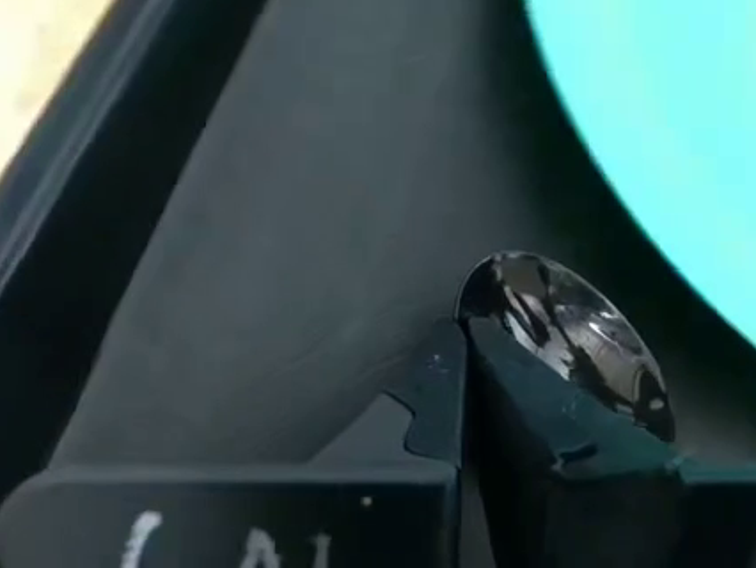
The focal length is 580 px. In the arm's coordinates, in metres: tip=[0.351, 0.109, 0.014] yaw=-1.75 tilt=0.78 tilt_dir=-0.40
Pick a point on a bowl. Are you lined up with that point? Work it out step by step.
Bowl: pixel (565, 336)
Spot straight below the gripper: (442, 370)
Error right in the image ≈ 0.025 m
Error up in the image ≈ 0.007 m
Image right, in the arm's axes = (cos(yaw), sin(yaw)) = (cos(-1.75), sin(-1.75)) = (-0.178, -0.984)
Image up, in the arm's axes = (-sin(yaw), cos(yaw)) = (0.984, -0.178)
Move = error right × image right + error up × image up = 0.025 × (-0.178, -0.984) + 0.007 × (0.984, -0.178) = (0.002, -0.026) m
Target = tip + move = (0.351, 0.109) + (0.002, -0.026) = (0.353, 0.083) m
Length of the move = √(0.002² + (-0.026)²) = 0.026 m
Lined up (within 0.02 m)? 0.026 ≥ 0.02, so no
